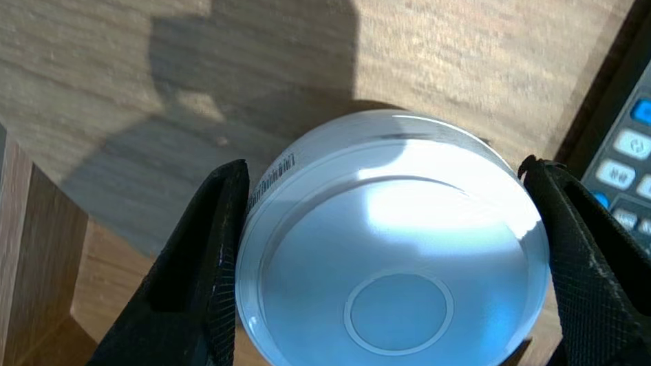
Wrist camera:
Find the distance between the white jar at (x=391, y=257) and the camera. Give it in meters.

0.090

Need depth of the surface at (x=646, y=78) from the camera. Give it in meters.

0.145

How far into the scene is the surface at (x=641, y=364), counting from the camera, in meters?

0.067

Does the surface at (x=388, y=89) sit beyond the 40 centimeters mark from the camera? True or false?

False

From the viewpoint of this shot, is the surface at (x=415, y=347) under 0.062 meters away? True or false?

False

